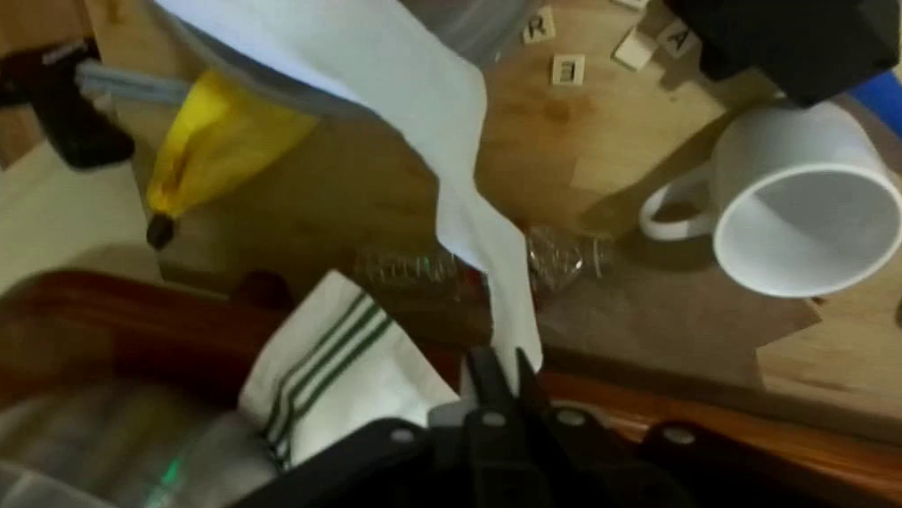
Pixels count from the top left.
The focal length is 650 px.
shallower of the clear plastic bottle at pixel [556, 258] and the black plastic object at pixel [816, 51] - The black plastic object.
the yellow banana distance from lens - 460 millimeters.
